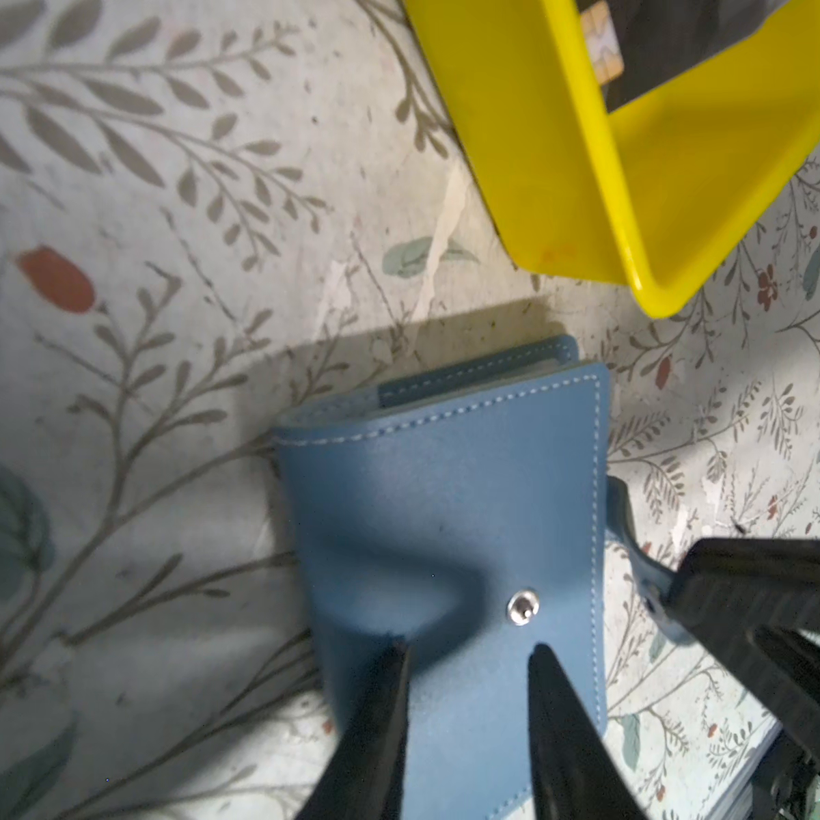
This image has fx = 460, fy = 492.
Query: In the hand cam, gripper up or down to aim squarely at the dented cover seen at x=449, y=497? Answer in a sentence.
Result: Head up to aim at the dented cover seen at x=449, y=497.
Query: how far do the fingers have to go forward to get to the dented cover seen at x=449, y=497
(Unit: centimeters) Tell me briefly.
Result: Estimated 0.8 centimetres.
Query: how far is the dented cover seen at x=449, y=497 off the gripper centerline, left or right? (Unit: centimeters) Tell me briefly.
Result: Maybe 0.3 centimetres left.
